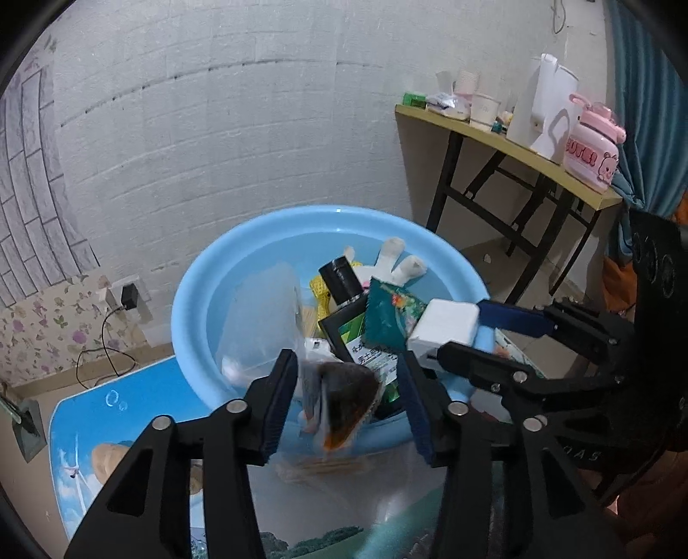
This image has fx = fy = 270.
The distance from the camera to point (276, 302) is 198 millimetres.
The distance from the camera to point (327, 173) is 675 millimetres.
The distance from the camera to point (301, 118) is 537 millimetres.
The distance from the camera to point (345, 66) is 478 millimetres.
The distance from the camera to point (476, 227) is 1227 millimetres.
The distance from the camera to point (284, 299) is 201 millimetres.
